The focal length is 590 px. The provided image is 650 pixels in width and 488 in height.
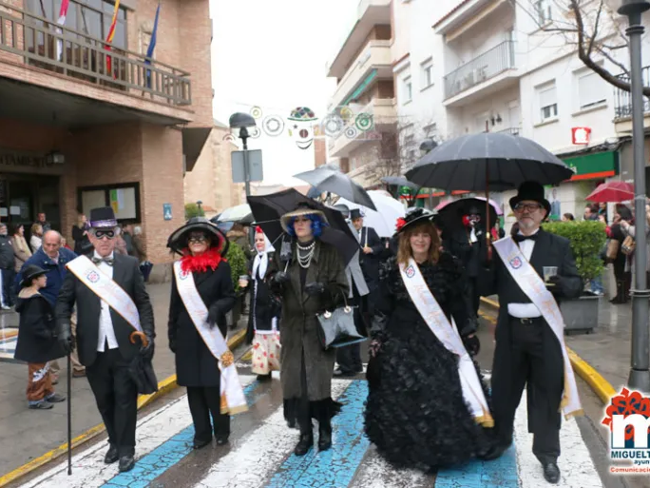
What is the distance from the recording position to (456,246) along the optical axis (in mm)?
5561

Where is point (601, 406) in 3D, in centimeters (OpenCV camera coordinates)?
(269, 158, 572)

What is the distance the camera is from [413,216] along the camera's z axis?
172 inches

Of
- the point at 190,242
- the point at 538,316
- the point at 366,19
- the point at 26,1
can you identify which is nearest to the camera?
the point at 538,316

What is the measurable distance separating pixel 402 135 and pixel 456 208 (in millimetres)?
27213

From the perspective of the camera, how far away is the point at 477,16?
25.5 meters

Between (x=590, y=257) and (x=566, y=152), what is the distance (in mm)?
12287

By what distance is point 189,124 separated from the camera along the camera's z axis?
18.9 m

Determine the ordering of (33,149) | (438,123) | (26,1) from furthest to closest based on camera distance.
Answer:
(438,123)
(33,149)
(26,1)

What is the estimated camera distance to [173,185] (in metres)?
18.1

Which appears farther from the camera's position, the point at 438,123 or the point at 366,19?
the point at 366,19

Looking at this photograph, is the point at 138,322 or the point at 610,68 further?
the point at 610,68

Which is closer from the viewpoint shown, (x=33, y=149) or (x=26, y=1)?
(x=26, y=1)

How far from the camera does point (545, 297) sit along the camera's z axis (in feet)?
13.4

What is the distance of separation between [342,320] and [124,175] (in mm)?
14331

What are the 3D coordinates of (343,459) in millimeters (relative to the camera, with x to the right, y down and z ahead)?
(143, 1651, 4530)

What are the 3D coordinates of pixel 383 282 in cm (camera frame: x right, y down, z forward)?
(44, 28, 442)

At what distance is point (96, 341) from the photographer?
4.44 m

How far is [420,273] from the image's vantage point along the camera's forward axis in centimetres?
429

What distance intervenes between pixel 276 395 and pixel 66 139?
1433 cm

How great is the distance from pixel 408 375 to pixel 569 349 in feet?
14.3

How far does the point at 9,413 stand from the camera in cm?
575

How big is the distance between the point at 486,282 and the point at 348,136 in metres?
20.9
